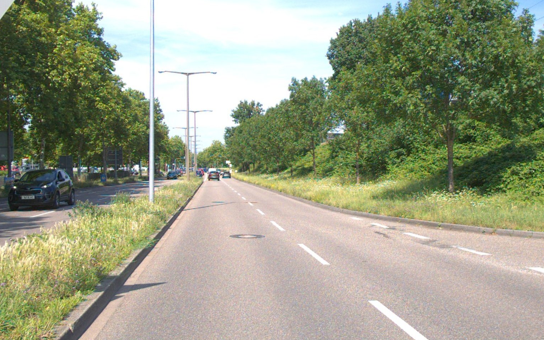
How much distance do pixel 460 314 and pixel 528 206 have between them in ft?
42.7

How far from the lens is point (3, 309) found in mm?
4887

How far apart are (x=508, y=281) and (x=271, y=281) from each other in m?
3.23

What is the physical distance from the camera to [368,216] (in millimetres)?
20008

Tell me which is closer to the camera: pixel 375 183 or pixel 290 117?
pixel 375 183

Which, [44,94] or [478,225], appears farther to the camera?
[44,94]

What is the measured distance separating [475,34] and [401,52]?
9.00 ft

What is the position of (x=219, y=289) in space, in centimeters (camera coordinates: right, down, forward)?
(-65, 142, 724)

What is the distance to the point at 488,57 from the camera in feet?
62.9

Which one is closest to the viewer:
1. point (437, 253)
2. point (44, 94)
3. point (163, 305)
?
point (163, 305)

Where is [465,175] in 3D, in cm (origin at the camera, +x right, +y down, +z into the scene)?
(889, 23, 2623)

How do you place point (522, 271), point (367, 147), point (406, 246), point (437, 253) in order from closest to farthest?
point (522, 271)
point (437, 253)
point (406, 246)
point (367, 147)

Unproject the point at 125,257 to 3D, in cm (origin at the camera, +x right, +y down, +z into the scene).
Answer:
(-219, 124, 870)

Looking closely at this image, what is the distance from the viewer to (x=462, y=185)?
79.6 ft

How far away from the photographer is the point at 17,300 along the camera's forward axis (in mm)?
5149

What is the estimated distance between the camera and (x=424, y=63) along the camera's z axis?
20.4m

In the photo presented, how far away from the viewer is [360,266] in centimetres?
904

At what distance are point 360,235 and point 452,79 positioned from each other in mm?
9682

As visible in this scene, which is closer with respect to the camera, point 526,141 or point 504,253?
point 504,253

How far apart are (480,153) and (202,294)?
2440 cm

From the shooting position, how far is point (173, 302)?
650 cm

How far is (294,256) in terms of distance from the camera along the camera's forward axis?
10086 millimetres

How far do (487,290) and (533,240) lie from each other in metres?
6.71
